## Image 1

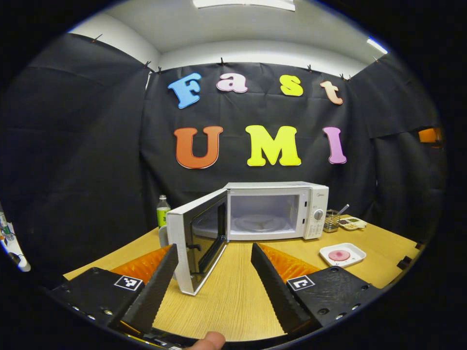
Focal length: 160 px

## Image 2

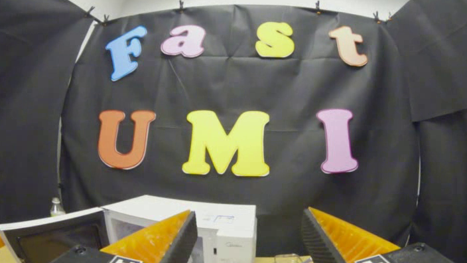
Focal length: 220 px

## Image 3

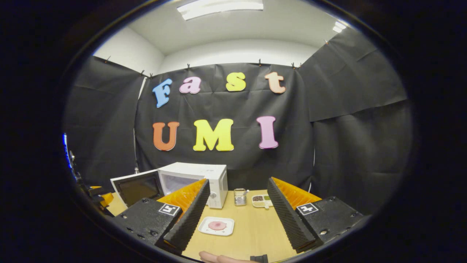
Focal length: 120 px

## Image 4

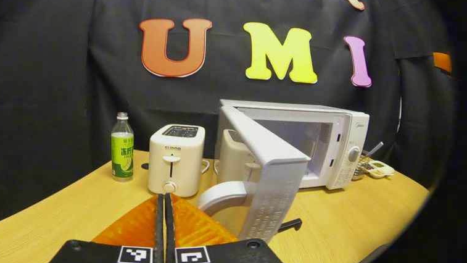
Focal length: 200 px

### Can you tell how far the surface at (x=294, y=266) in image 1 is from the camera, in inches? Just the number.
3.7

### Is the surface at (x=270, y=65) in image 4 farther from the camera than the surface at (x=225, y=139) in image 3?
no

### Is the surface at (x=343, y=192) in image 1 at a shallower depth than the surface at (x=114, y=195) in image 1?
no

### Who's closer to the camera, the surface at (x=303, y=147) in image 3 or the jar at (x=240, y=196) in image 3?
jar at (x=240, y=196) in image 3

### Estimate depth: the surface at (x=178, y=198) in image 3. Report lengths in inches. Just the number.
3.5

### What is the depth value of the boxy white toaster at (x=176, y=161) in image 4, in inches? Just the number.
15.7

